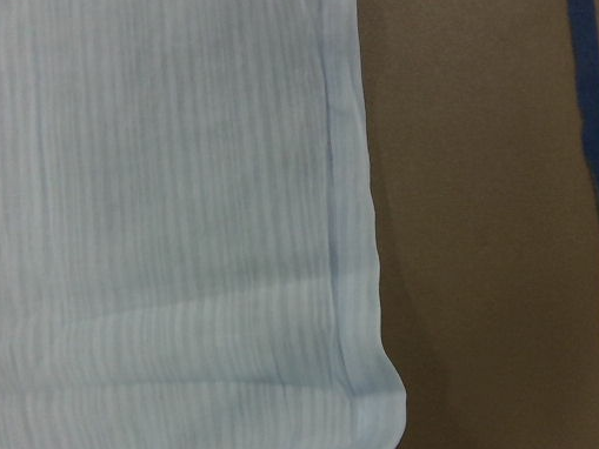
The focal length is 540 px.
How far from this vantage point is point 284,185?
210 millimetres

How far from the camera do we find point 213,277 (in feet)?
0.693

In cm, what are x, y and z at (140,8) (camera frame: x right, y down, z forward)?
(-6.4, -8.8, 22.3)

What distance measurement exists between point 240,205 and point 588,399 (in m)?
0.145

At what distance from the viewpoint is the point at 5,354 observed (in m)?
0.221

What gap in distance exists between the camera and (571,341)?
0.193 meters

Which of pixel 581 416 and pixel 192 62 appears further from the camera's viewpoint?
pixel 192 62

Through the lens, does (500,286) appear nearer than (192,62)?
Yes

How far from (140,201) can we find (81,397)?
81 millimetres

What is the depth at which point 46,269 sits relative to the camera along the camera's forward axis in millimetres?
221

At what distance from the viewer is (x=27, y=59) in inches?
9.02

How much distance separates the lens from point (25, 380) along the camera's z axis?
21.9 cm

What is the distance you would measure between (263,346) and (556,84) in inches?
5.76

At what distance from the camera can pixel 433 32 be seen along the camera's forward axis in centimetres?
20.7

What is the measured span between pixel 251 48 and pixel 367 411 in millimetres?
145

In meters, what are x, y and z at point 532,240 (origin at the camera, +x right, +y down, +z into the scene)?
(0.085, 0.006, 0.197)

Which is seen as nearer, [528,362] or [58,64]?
[528,362]

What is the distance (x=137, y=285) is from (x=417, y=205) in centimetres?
11.3

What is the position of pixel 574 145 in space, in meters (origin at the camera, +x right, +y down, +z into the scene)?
(0.101, -0.029, 0.197)

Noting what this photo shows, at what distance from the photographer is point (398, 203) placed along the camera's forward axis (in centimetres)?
20.4

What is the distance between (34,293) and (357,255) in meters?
0.130
